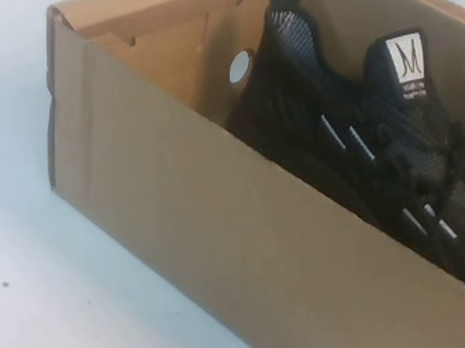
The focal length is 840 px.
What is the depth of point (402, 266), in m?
0.358
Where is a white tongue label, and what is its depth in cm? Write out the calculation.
Pixel: (405, 50)
Edge pixels: (401, 35), (416, 81)
Size in pixels = √((416 - 401)² + (81 - 35)²) = 48 px
Real size ≈ 2.9 cm
Depth = focal length · real size / size in pixels = 840 · 2.9 / 48 = 50.8 cm
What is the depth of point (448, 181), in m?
0.492
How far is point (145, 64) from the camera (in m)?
0.535
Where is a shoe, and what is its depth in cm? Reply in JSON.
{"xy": [376, 144], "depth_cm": 50.3}
